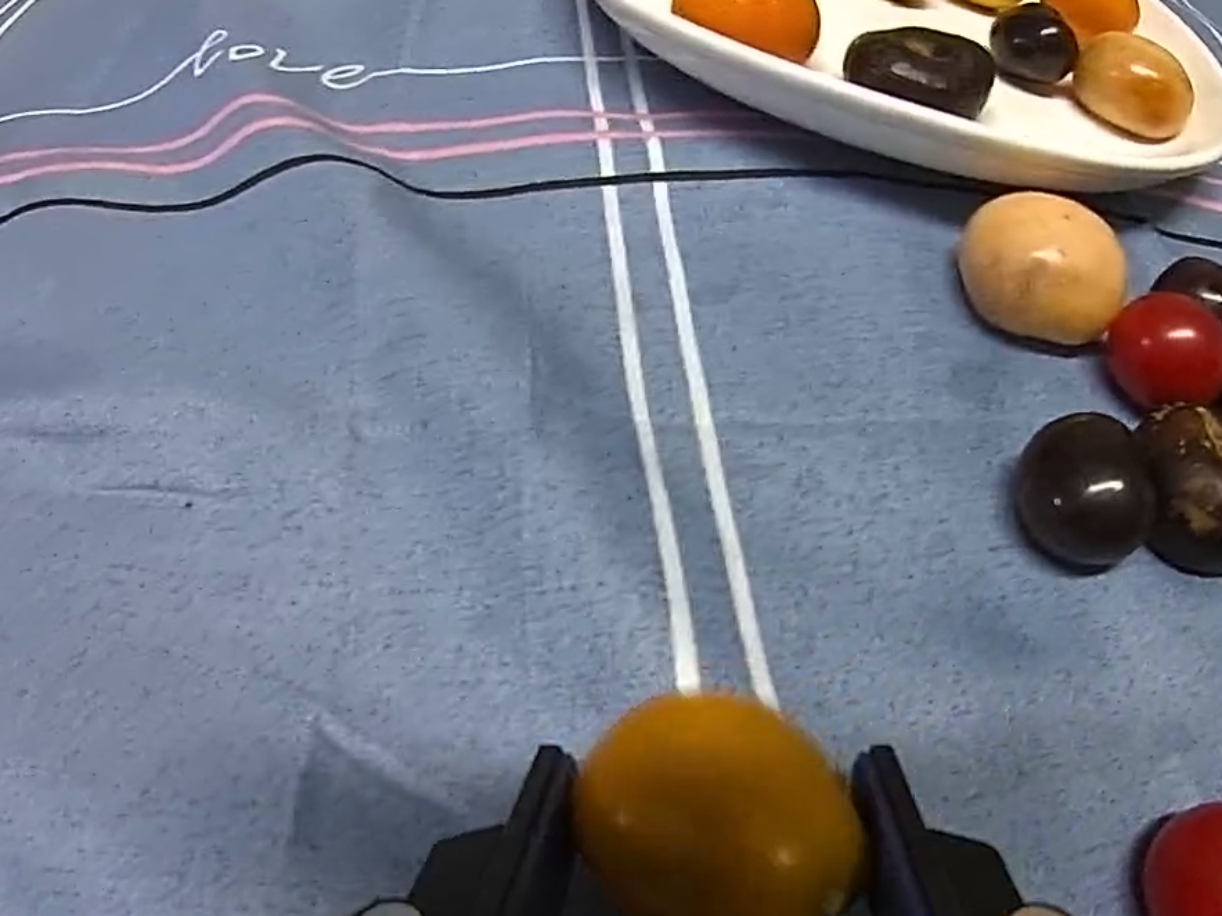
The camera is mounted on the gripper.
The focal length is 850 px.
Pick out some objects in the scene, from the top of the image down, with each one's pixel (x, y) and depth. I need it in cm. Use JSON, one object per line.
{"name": "dark brown fruit", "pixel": [937, 69], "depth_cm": 21.4}
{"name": "dark brown fruit", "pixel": [1084, 494], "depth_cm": 15.9}

